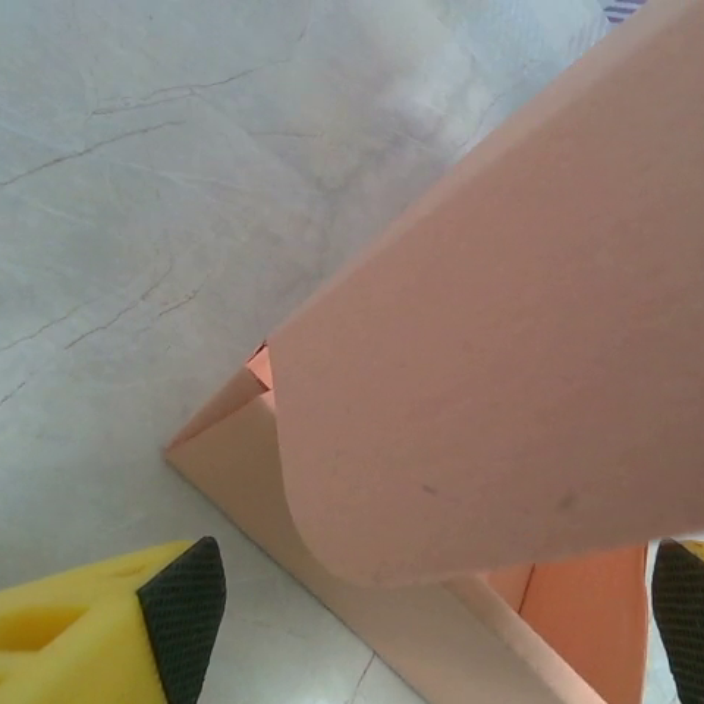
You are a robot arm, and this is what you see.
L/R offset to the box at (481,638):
right: 0.008 metres
